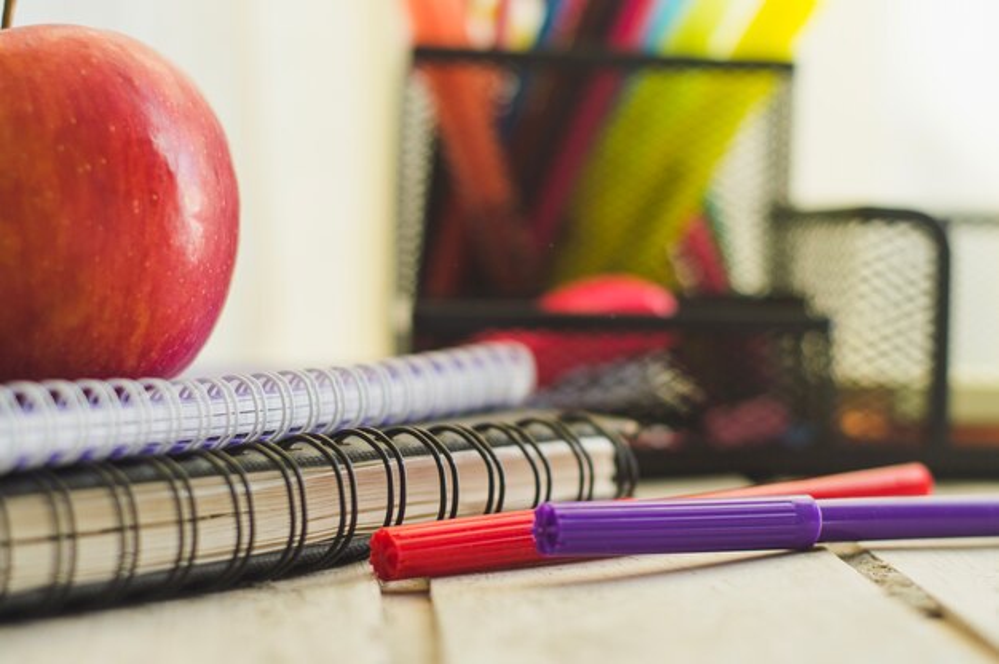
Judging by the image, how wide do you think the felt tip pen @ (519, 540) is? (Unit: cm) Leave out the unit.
1.0

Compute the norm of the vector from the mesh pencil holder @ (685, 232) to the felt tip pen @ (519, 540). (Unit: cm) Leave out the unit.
25.0

